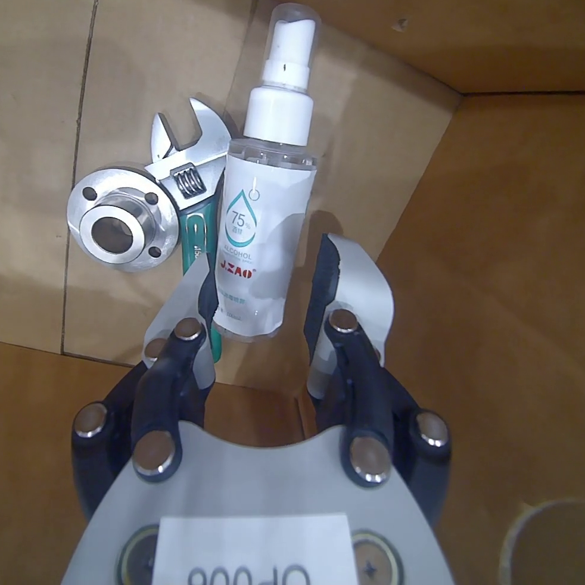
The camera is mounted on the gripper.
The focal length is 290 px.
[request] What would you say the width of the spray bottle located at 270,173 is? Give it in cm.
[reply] 4 cm
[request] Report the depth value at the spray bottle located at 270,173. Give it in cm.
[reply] 11 cm
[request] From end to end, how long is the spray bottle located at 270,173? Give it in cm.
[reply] 14 cm
